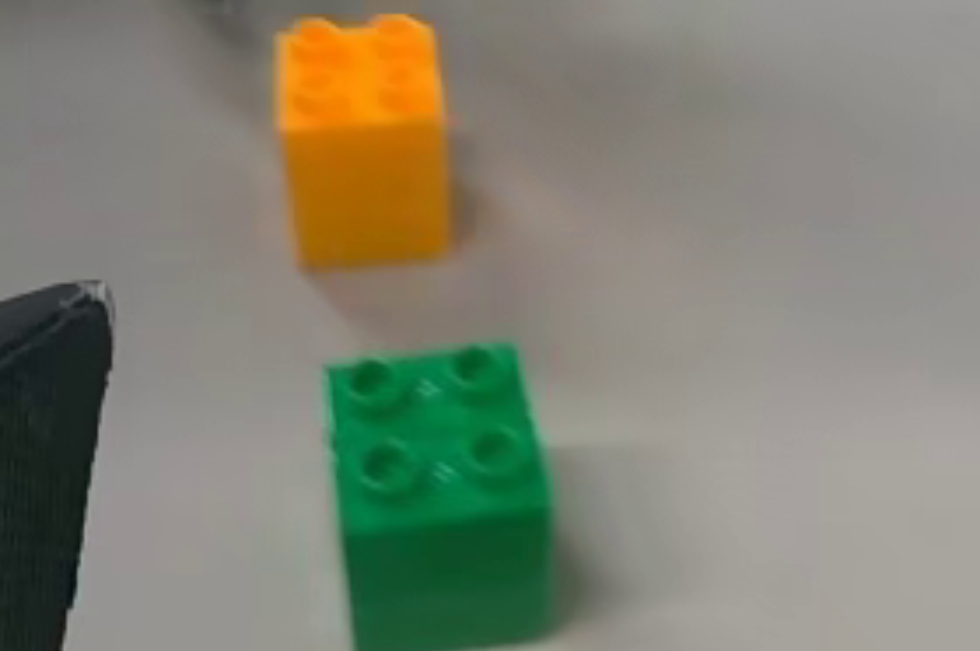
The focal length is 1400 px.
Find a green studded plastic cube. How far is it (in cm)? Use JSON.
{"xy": [432, 435], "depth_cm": 20.1}
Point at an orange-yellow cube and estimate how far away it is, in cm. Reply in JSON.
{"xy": [355, 85], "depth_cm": 26.1}
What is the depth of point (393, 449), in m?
0.20
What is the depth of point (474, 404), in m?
0.20
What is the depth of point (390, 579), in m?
0.20
